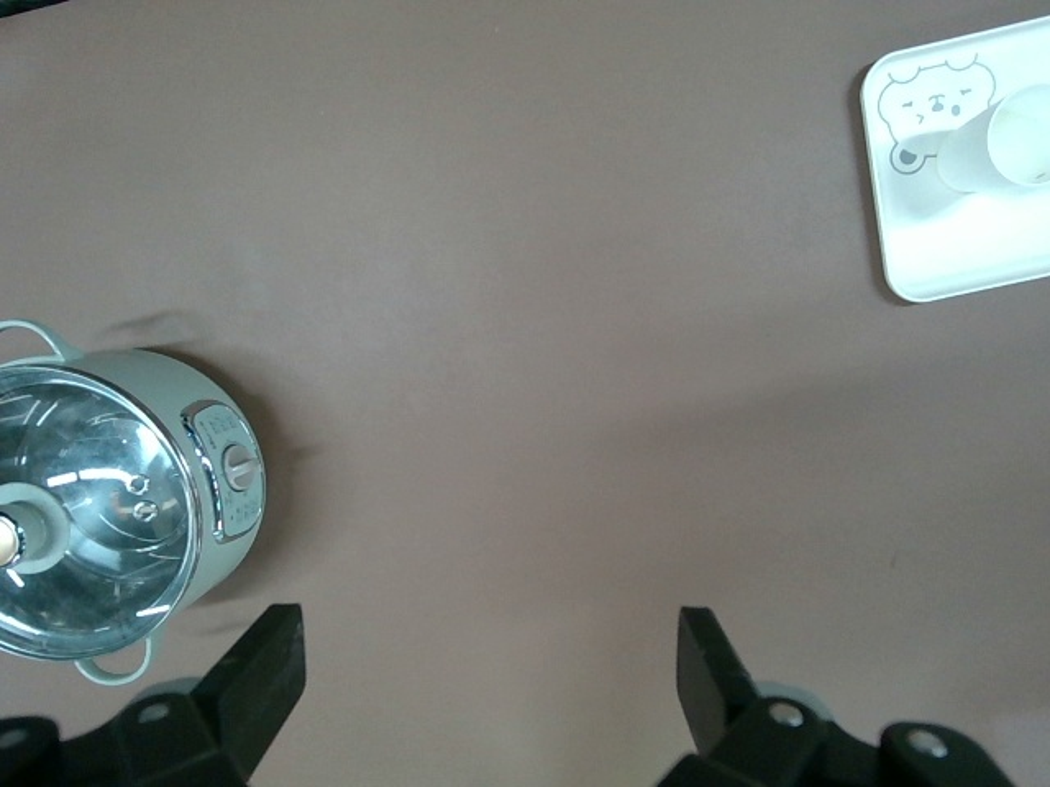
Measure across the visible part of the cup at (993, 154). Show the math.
Physical span ≈ 6.9 cm
Edges: (993, 105), (993, 191)
Apparent span = 191 − 105 = 86 px
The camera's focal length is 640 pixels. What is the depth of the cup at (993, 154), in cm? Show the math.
Distance from the camera = focal length × physical span / apparent span = 640 × 6.9 / 86 = 51.3 cm
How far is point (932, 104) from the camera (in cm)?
56.3
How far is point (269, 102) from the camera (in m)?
0.579
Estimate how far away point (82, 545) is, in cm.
52.6
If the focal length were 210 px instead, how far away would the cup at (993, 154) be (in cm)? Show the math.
Distance from the camera = focal length × physical span / apparent span = 210 × 6.9 / 86 = 16.8 cm
